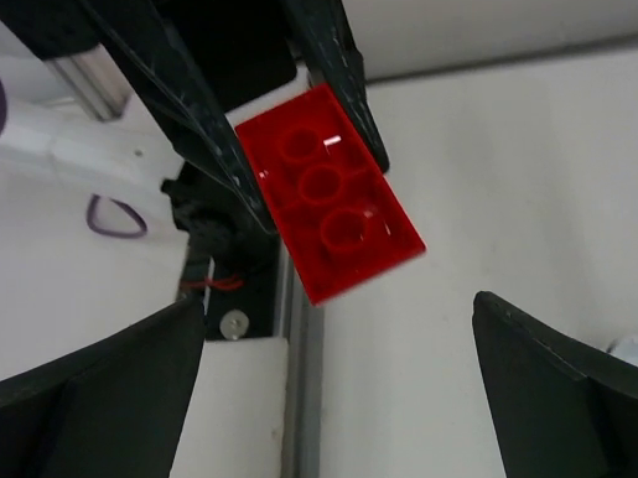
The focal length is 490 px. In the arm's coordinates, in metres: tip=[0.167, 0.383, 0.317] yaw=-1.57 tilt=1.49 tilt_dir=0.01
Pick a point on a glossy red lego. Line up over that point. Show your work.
Glossy red lego: at (346, 229)
Spot straight below the gripper: (338, 305)
Error right in the image ≈ 0.006 m
Error up in the image ≈ 0.010 m
Image right, in the arm's axes = (cos(yaw), sin(yaw)) = (cos(-1.57), sin(-1.57)) = (0.001, -1.000)
Image up, in the arm's axes = (-sin(yaw), cos(yaw)) = (1.000, 0.001)
Move = error right · image right + error up · image up = 0.006 · (0.001, -1.000) + 0.010 · (1.000, 0.001) = (0.010, -0.006) m
New position = tip + move = (0.167, 0.383) + (0.010, -0.006) = (0.177, 0.377) m
Length of the move = √(0.010² + (-0.006)²) = 0.012 m
Lined up before moving (within 0.02 m)? 0.012 < 0.02, so yes
